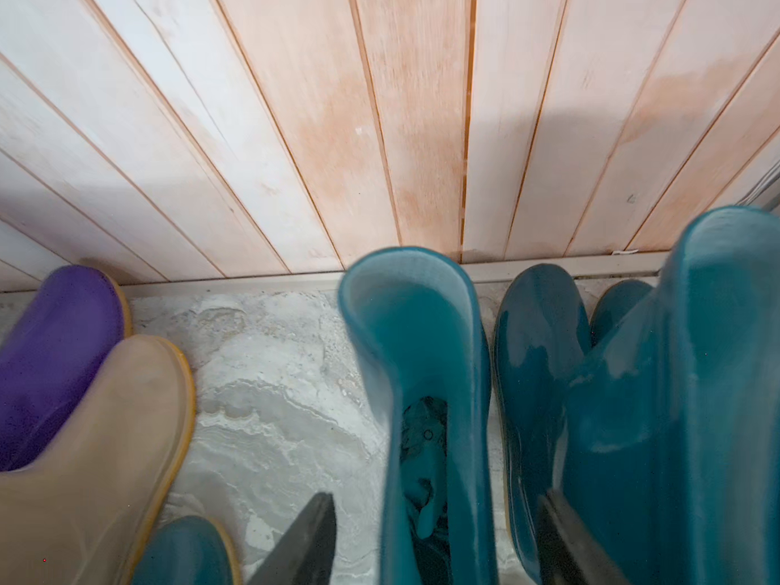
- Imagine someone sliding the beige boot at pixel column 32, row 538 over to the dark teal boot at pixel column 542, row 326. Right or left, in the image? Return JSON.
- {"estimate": "right"}
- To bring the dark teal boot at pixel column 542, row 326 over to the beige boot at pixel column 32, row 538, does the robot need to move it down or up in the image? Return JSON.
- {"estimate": "down"}
